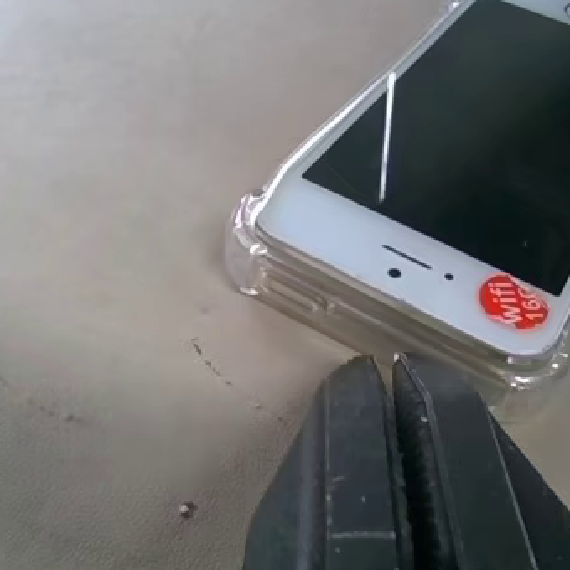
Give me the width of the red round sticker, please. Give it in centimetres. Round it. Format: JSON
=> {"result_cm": 1}
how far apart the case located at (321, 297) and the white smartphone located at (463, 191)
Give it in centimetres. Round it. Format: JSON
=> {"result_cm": 4}
